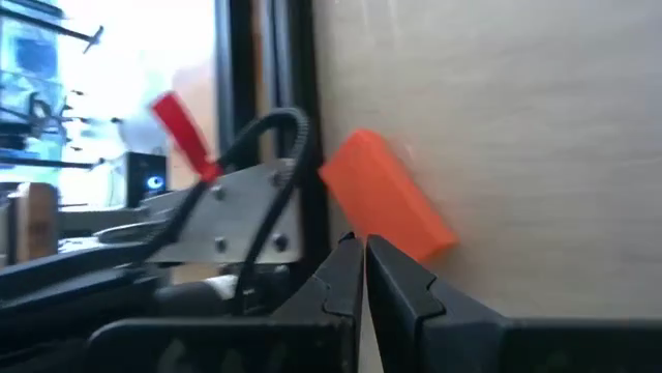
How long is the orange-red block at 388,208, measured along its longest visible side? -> Best guess, 61 millimetres.
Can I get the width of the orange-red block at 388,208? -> My estimate is 32 millimetres.
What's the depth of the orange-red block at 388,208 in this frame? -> The camera is 133 millimetres from the orange-red block at 388,208.
